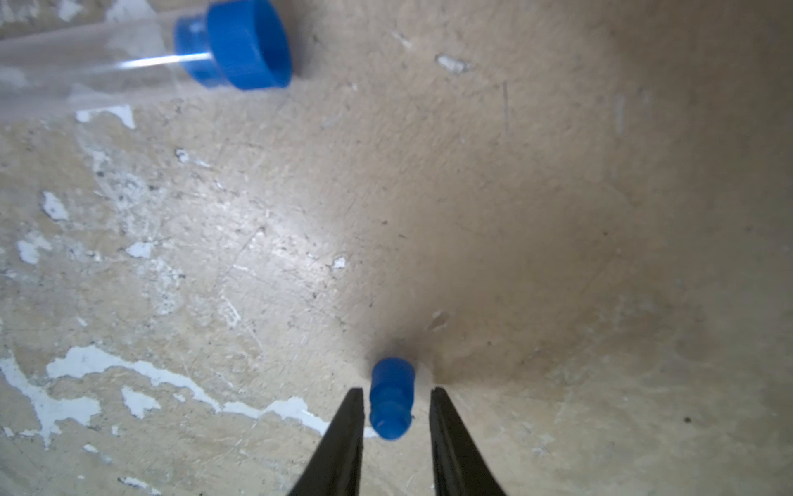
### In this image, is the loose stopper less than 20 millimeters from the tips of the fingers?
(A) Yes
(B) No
(A) Yes

